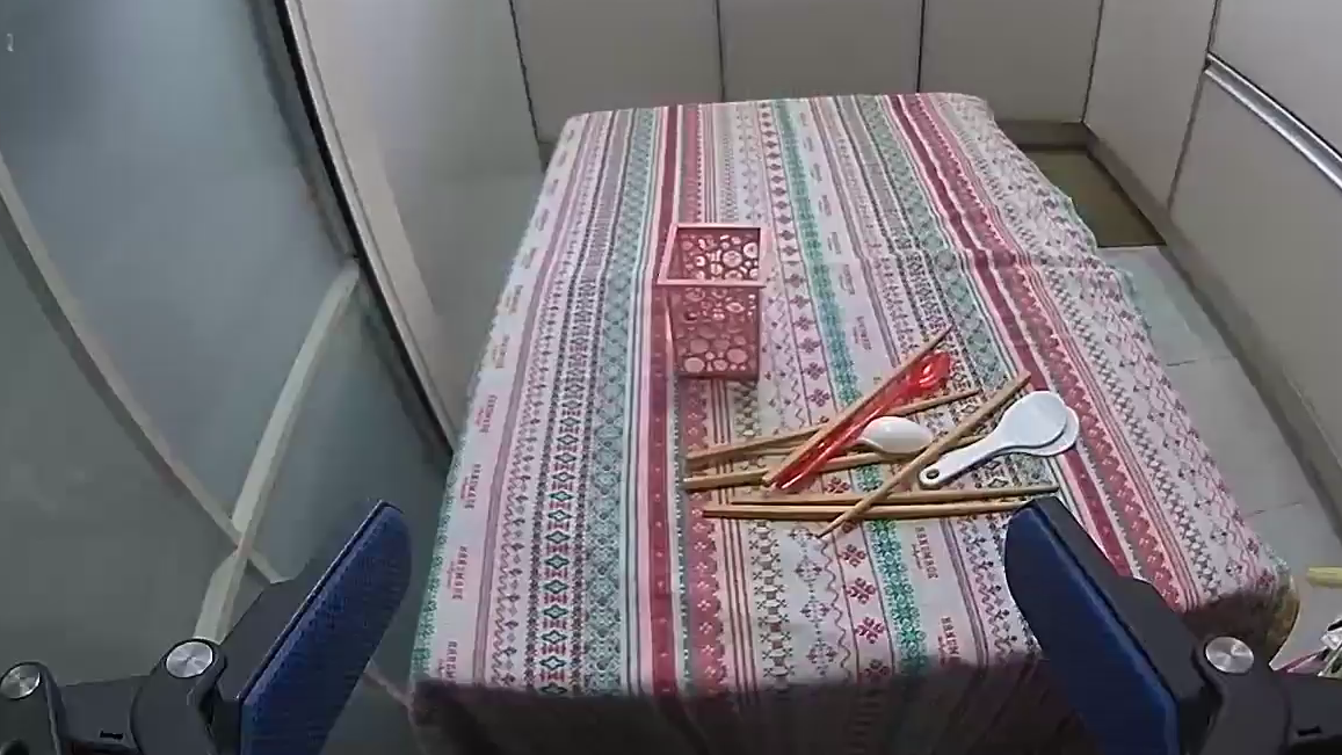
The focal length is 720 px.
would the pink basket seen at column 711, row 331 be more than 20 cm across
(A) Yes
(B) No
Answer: (B)
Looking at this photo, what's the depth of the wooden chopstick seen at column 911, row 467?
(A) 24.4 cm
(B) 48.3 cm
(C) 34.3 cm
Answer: (B)
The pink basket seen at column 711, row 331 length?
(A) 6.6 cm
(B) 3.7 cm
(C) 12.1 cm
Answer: (C)
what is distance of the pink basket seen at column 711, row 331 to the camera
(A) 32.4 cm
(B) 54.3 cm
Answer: (B)
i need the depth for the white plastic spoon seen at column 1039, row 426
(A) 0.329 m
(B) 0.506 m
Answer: (B)
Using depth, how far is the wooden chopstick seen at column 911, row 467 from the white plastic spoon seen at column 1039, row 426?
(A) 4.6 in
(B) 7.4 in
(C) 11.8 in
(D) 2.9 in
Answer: (A)
